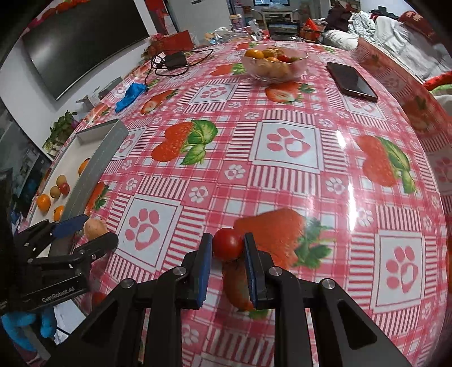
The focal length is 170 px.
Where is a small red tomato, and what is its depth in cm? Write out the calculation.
Pixel: (228, 245)
Edge pixels: (228, 227), (228, 261)
Apparent size = 261 − 227 = 34 px
True size ≈ 2.3 cm
Depth = focal length × true size ÷ apparent size = 170 × 2.3 ÷ 34 = 11.5 cm
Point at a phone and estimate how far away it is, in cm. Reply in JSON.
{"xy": [352, 84], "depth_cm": 20.6}
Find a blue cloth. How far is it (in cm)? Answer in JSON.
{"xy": [135, 89], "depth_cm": 34.5}
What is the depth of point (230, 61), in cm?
34.9
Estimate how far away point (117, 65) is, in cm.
150.7
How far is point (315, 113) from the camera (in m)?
0.191
